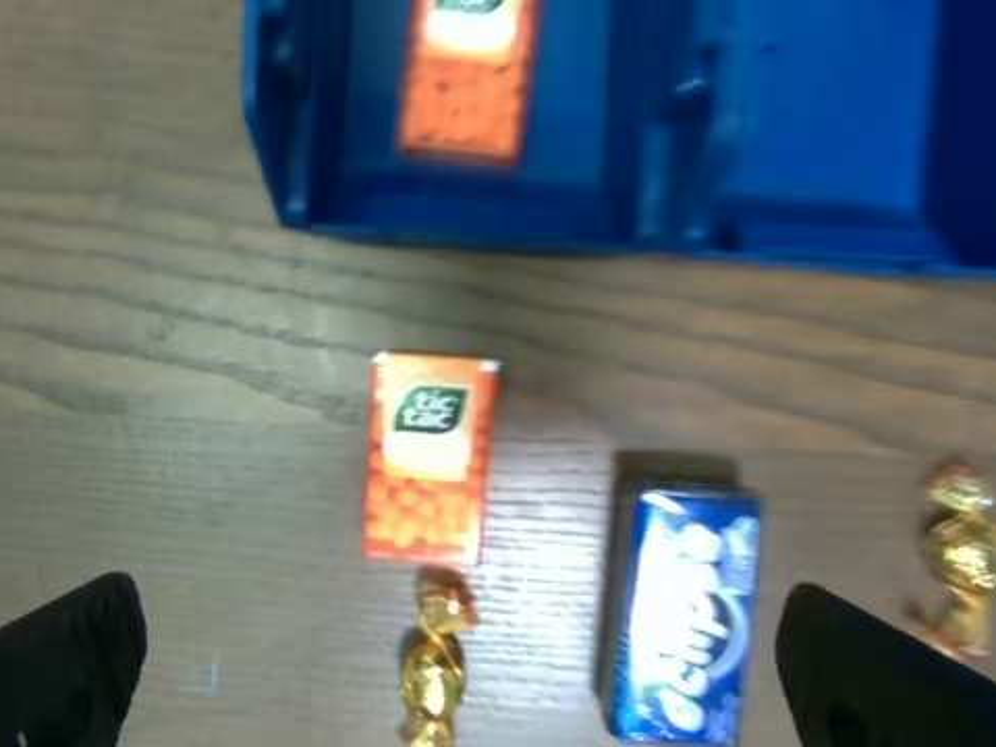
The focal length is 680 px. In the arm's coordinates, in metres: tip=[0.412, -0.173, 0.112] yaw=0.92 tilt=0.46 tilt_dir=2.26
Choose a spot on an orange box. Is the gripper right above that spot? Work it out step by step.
Orange box: pixel (434, 391)
Where the gripper would land: (431, 486)
Error right in the image ≈ 0.000 m
Error up in the image ≈ 0.029 m
Image right, in the arm's axes = (cos(yaw), sin(yaw)) = (cos(0.92), sin(0.92)) = (0.606, 0.796)
Image up, in the arm's axes = (-sin(yaw), cos(yaw)) = (-0.796, 0.606)
Move = error right * image right + error up * image up = 0.000 * (0.606, 0.796) + 0.029 * (-0.796, 0.606) = (-0.023, 0.018) m
New position = tip + move = (0.412, -0.173) + (-0.023, 0.018) = (0.389, -0.155) m
Length of the move = sqrt((-0.023)^2 + 0.018^2) = 0.029 m
Lined up (within 0.02 m)? 0.029 >= 0.02, so no
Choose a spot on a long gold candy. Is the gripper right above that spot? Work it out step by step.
Long gold candy: pixel (434, 662)
Where the gripper would land: (431, 486)
Error right in the image ≈ 0.002 m
Error up in the image ≈ -0.057 m
Image right, in the arm's axes = (cos(yaw), sin(yaw)) = (cos(0.92), sin(0.92)) = (0.606, 0.796)
Image up, in the arm's axes = (-sin(yaw), cos(yaw)) = (-0.796, 0.606)
Move = error right * image right + error up * image up = 0.002 * (0.606, 0.796) + (-0.057) * (-0.796, 0.606) = (0.047, -0.033) m
New position = tip + move = (0.412, -0.173) + (0.047, -0.033) = (0.459, -0.206) m
Length of the move = sqrt(0.047^2 + (-0.033)^2) = 0.057 m
Lined up (within 0.02 m)? 0.057 >= 0.02, so no
